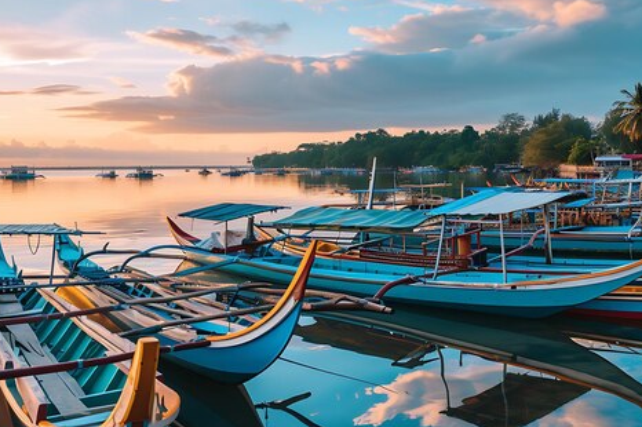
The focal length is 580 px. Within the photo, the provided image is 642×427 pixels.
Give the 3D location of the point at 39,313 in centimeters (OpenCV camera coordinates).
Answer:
(-559, 198, 1180)

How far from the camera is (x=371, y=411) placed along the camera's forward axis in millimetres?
9151

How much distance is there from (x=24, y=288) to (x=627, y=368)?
1252cm

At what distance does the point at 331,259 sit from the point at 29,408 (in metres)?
12.0

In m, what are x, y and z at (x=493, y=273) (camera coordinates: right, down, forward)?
(4.59, 1.59, 15.29)

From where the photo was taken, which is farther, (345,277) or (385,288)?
(345,277)

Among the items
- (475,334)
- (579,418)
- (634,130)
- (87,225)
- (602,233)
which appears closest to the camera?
(579,418)

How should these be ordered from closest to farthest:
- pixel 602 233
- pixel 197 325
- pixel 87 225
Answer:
1. pixel 197 325
2. pixel 602 233
3. pixel 87 225

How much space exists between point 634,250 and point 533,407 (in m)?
15.7

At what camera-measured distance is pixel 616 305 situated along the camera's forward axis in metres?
13.5

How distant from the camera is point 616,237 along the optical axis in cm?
2265

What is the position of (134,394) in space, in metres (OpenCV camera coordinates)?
(-1.68, 1.63, 5.32)

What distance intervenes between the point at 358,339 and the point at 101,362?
23.3 ft

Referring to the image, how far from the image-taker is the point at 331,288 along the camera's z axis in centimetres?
1644

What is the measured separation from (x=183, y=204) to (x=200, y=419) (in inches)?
1895

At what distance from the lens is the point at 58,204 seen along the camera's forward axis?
5567 cm

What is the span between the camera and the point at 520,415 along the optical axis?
8.71 metres

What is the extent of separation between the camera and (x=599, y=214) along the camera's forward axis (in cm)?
2840

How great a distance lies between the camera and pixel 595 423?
830 cm

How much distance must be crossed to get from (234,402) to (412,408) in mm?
2873

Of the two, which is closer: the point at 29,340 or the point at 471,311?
the point at 29,340

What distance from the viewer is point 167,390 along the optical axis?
6329 mm

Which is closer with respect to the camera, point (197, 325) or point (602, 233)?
point (197, 325)
